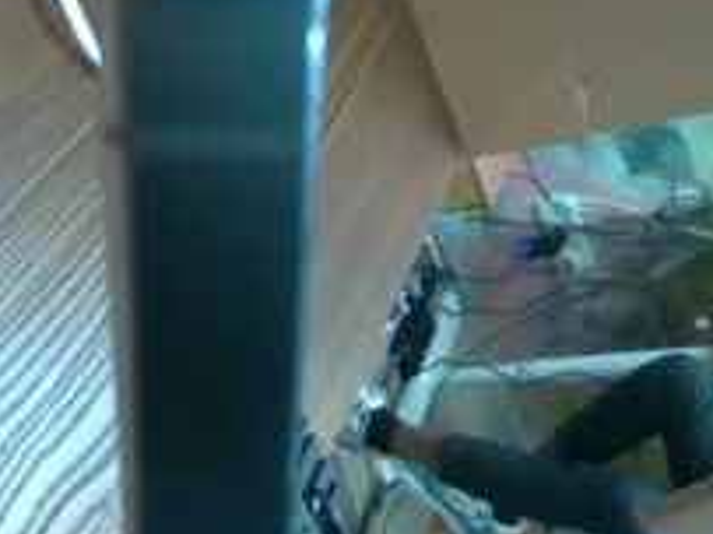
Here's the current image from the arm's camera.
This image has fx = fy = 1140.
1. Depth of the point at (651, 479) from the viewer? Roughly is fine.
174 centimetres.
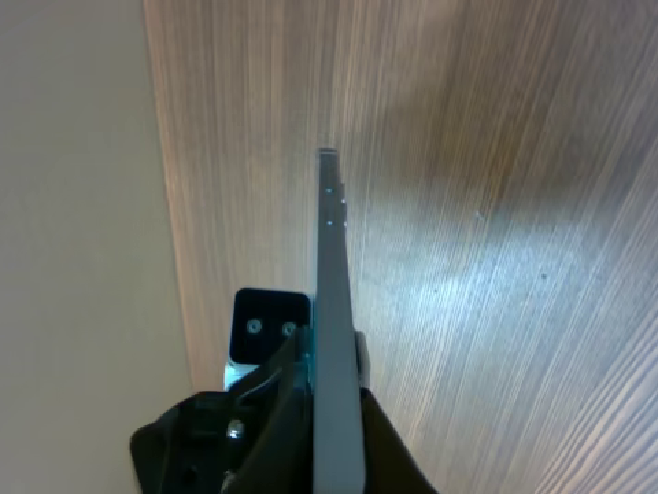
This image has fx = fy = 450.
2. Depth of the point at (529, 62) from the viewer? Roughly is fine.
29 centimetres.
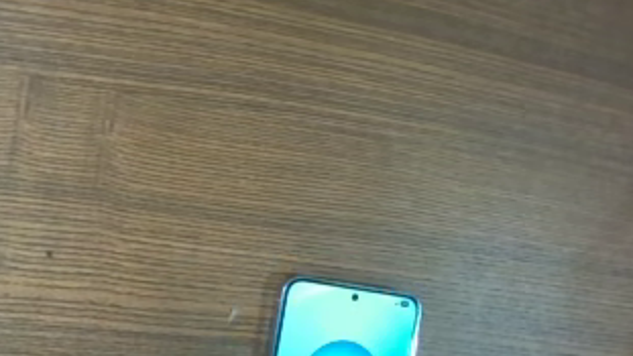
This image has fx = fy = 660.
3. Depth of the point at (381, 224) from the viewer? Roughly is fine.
33 centimetres.
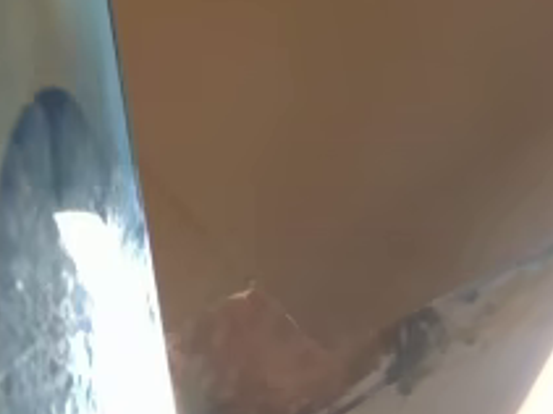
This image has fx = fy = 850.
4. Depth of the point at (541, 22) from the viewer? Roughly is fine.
87 centimetres.
